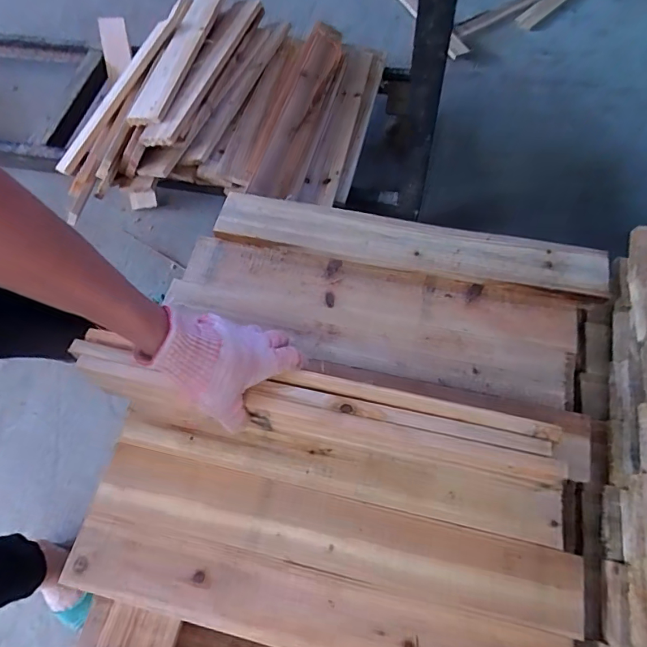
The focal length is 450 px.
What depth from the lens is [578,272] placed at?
0.556m

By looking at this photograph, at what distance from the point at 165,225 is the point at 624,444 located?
42.79 inches

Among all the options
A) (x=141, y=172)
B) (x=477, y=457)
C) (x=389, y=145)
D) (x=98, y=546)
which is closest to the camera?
(x=477, y=457)

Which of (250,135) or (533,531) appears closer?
(533,531)

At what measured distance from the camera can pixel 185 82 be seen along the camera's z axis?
0.875 meters

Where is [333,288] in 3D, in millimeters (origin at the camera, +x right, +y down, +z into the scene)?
(13, -46, 583)

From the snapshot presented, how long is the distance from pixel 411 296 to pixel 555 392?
19.8 cm

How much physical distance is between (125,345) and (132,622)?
0.279 m

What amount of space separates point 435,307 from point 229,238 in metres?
0.287

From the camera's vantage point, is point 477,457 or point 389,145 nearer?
point 477,457

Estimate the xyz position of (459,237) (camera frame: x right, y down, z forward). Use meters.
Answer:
(0.174, -0.111, 0.580)

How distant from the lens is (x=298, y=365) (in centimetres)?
46.4

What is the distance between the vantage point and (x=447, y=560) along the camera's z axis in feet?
1.470

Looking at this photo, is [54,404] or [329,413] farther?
[54,404]

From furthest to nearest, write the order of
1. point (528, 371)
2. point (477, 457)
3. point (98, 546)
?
point (528, 371)
point (98, 546)
point (477, 457)

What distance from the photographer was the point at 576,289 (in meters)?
0.551

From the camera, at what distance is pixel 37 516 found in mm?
860

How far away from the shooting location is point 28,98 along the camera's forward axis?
1.441 metres

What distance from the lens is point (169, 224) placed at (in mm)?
1184

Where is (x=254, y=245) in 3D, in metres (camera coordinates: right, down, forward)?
(-0.092, -0.105, 0.608)

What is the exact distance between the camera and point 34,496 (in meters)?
0.872

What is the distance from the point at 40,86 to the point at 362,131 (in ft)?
3.603

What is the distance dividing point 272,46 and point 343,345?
31.33 inches
